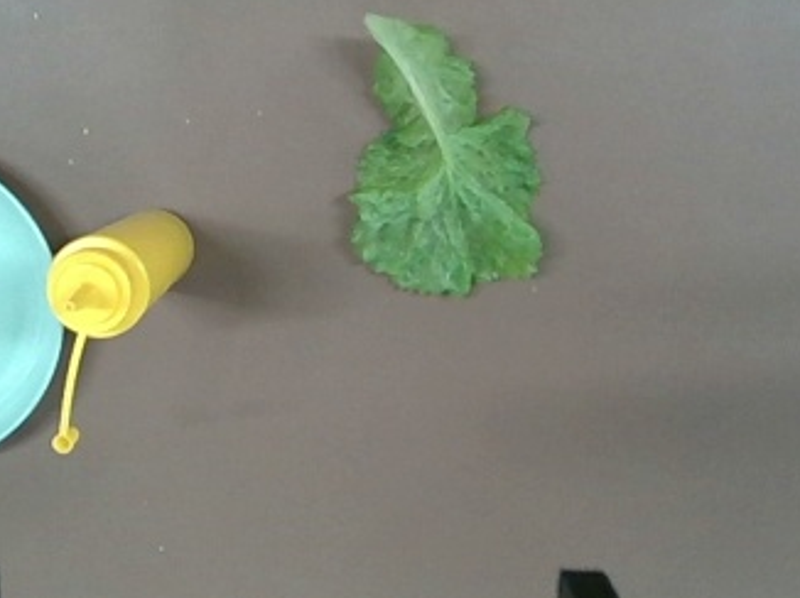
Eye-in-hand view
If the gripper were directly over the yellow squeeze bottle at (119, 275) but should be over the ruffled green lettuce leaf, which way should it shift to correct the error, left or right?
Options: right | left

right

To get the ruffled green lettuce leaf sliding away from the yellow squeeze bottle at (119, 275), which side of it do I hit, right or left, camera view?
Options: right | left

left

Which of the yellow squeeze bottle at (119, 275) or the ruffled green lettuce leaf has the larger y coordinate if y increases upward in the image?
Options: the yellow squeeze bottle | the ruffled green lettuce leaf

the ruffled green lettuce leaf

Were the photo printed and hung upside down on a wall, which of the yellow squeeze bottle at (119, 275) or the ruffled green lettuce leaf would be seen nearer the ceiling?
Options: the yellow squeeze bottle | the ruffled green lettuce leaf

the yellow squeeze bottle

